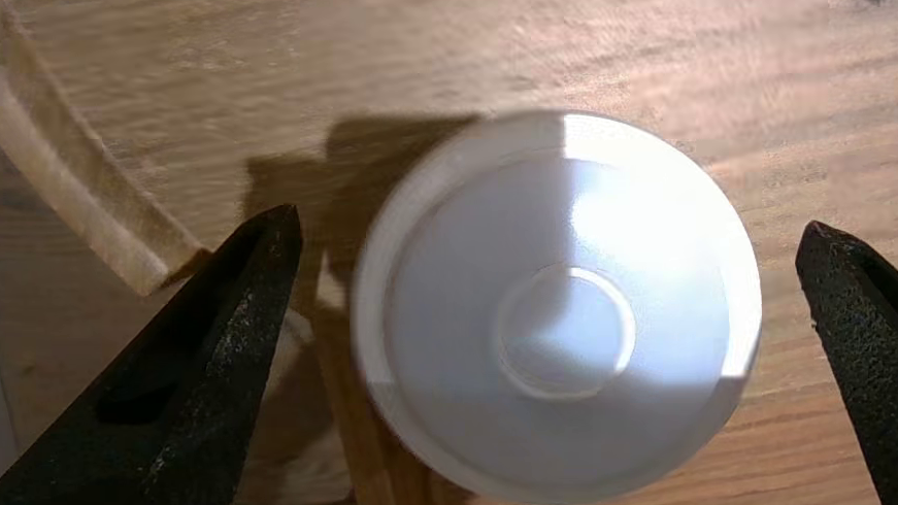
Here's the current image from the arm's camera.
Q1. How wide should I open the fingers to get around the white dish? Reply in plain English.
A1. Just about 7 centimeters.

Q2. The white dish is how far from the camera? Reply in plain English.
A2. Roughly 12 centimeters from the viewpoint.

